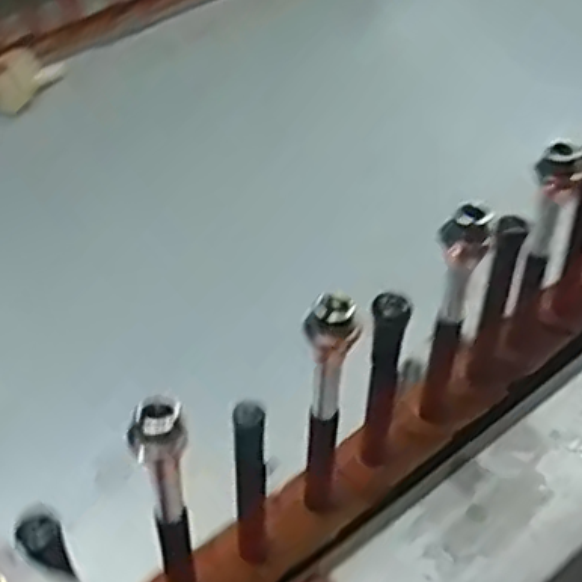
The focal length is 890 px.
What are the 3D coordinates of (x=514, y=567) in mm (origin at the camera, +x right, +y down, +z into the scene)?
(139, 172, 556)

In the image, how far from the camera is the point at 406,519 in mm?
597

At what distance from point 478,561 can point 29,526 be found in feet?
0.988

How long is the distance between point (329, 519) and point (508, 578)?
11.5 cm

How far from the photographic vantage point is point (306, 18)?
5.197ft

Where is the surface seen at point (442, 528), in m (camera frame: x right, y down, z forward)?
(0.100, 0.157, 0.591)

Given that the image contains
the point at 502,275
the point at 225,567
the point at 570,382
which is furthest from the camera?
the point at 570,382

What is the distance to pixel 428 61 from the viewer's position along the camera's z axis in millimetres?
1528

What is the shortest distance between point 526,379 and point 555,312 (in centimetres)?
6.9

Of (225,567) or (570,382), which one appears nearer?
(225,567)

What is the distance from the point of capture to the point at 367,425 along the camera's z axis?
581mm

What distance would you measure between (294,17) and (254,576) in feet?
4.128

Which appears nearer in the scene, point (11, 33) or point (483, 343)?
point (483, 343)

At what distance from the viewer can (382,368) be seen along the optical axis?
534 mm

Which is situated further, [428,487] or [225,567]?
[428,487]

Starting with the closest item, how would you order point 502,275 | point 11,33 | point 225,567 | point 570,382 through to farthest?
point 225,567 → point 502,275 → point 570,382 → point 11,33

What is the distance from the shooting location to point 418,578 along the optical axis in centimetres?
56.1

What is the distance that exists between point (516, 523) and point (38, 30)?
80.8cm

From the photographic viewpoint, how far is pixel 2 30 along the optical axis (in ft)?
3.331

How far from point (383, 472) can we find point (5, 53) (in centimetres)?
67.5

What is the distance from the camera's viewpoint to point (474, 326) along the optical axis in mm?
606

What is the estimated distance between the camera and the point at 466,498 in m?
0.603

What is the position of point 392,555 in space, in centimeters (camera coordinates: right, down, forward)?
(6.5, 17.0, 57.4)
